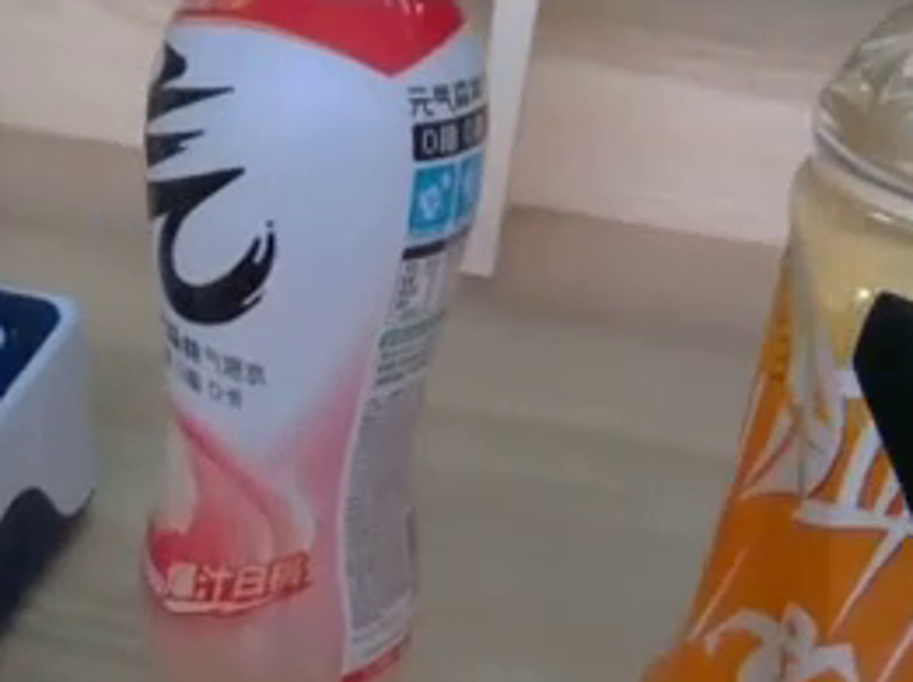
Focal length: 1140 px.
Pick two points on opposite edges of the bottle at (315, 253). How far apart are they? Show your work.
True size ≈ 5.6 cm
Endpoints: (154, 252), (458, 254)
Size in the image = √((458 − 154)² + (254 − 252)²) = 304 px
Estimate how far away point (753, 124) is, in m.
0.514
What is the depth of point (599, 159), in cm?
54.0
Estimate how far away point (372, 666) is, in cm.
26.1
